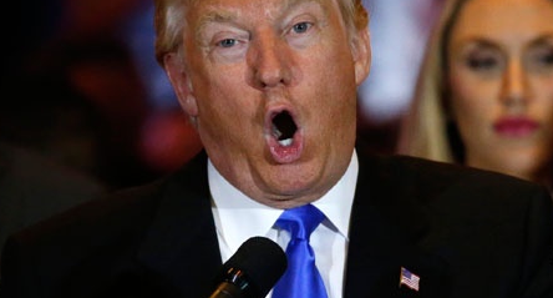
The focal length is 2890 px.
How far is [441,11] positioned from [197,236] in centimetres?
288

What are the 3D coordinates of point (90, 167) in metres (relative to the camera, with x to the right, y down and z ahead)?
(-0.51, 0.05, 7.98)

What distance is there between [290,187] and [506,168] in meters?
2.67

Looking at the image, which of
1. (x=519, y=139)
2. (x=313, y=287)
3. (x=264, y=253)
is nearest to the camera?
(x=264, y=253)

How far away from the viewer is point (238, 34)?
4883 millimetres

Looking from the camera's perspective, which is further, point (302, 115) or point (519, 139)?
point (519, 139)

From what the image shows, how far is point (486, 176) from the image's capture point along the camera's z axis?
5.08 metres

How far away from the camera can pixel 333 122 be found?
4.86m

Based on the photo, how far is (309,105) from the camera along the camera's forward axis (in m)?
4.79

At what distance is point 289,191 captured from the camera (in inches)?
189

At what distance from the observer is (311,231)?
4.86m

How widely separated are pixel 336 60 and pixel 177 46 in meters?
0.36

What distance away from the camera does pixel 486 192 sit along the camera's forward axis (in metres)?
4.99

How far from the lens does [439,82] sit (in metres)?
7.65

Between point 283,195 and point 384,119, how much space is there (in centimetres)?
327

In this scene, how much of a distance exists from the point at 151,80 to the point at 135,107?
0.30 ft

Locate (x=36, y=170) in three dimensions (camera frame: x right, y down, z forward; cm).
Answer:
(-63, 6, 762)

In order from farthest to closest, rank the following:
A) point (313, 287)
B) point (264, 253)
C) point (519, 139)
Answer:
point (519, 139), point (313, 287), point (264, 253)

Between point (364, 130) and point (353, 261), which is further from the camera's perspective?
point (364, 130)

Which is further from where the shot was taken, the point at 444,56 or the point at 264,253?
the point at 444,56

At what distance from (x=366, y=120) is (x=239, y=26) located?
322 centimetres

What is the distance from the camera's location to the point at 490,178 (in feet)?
16.6

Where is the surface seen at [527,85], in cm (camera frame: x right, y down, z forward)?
(65, -16, 743)
